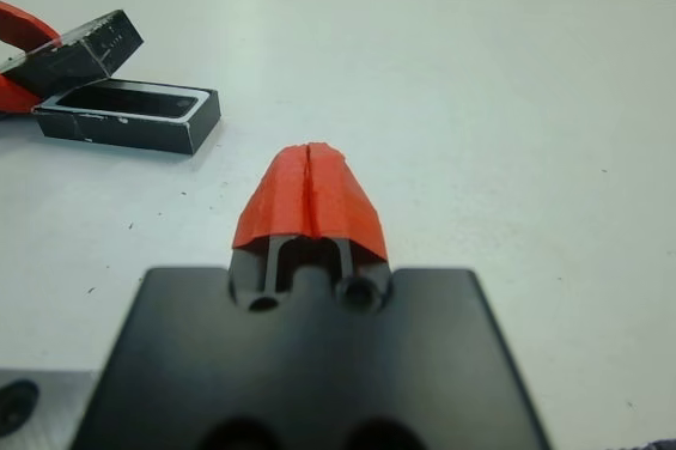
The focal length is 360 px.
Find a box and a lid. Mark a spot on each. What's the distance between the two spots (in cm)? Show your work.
Box: pixel (127, 129), depth ≈ 21.8 cm
Lid: pixel (79, 52), depth ≈ 22.1 cm
Offset across the image ≈ 5.8 cm
Depth offset = 22.1 - 21.8 = 0.3 cm
Distance = √(offset across the image² + depth offset²) = √(5.8² + 0.3²) = 5.8 cm
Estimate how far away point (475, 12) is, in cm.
44.6
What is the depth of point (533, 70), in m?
0.325
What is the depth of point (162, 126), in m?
0.212
